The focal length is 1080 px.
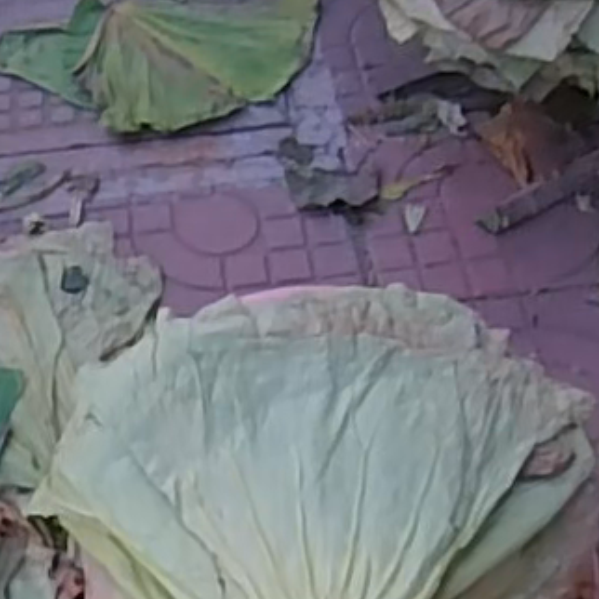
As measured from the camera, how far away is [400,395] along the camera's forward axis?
2.755ft

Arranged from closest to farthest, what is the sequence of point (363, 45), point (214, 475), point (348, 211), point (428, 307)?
1. point (214, 475)
2. point (428, 307)
3. point (348, 211)
4. point (363, 45)

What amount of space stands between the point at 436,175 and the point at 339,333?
1.589ft

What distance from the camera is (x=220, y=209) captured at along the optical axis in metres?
1.292

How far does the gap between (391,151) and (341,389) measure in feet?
1.894

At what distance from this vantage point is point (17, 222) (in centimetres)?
128.3

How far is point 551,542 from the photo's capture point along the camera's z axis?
80.0cm

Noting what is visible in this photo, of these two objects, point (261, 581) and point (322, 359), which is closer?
point (261, 581)

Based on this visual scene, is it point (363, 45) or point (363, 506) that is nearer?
point (363, 506)

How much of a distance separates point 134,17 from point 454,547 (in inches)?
41.39

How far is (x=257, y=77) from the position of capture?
1.461m

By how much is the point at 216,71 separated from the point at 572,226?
0.527 metres

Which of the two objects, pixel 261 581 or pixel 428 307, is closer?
pixel 261 581

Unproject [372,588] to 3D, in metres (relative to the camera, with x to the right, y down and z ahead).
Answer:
(0.048, 0.189, 0.709)

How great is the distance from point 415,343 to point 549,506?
17.1 cm

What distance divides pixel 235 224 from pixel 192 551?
583 mm

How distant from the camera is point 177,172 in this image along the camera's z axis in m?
1.349

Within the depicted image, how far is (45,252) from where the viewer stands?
4.004 feet

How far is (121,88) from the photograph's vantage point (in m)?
1.434

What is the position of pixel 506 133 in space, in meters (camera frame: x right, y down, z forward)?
(0.255, -0.206, 1.348)

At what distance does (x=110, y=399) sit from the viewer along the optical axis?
86.0 cm

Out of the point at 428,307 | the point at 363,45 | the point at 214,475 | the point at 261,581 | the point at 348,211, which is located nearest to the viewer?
the point at 261,581

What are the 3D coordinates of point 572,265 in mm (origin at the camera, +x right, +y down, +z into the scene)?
(302, -38, 1216)
